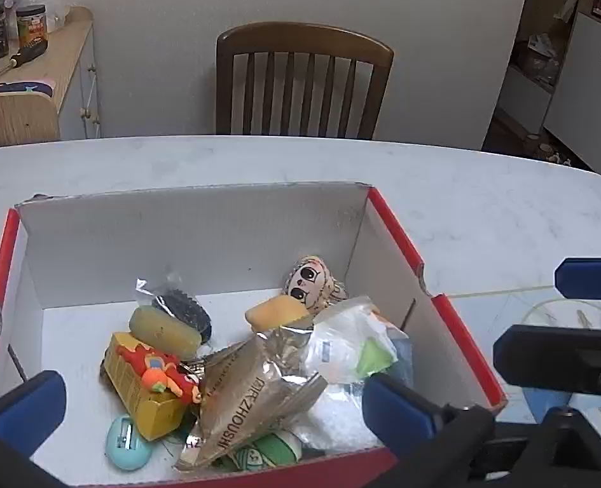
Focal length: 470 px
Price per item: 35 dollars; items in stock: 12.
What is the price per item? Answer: 35 dollars
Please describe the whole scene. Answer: An open white cardboard box with red edges holds a jumble of small items, including a gold foil packet, a clear plastic bag and a doll-like face with big eyes. Dark gripper parts with blue pads show at the edges of the view. Behind the table are a wooden slatted chair and a pale wall, with a wooden-topped cabinet to the left.
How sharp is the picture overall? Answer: Slightly soft and grainy
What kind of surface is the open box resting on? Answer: A white, marble-look tabletop
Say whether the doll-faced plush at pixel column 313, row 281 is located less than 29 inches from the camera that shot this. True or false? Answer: True.
